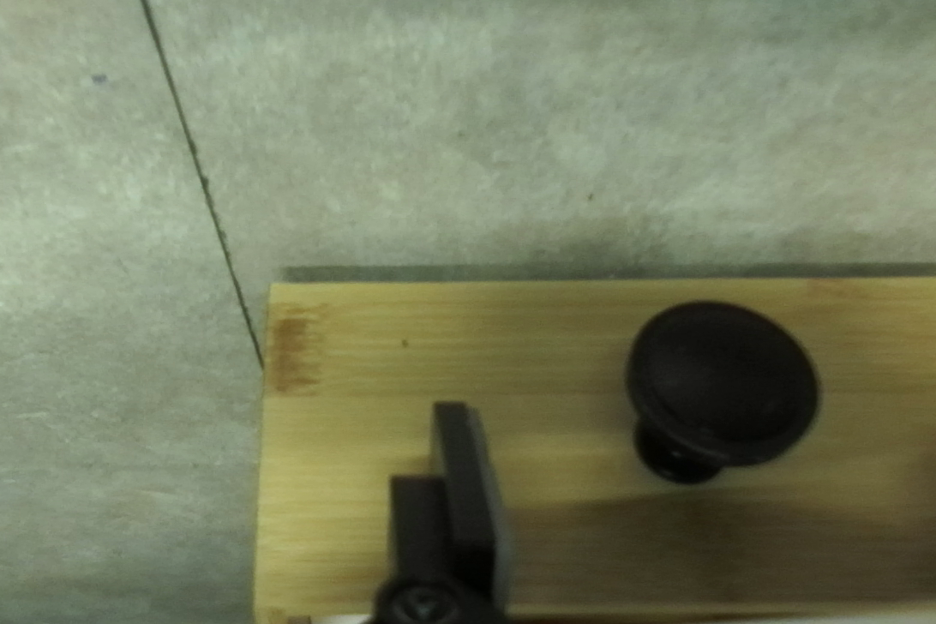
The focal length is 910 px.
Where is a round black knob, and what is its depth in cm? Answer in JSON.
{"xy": [722, 375], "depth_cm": 15.9}
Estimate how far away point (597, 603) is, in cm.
16.0
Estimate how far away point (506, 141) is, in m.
0.167
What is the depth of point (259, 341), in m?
0.223
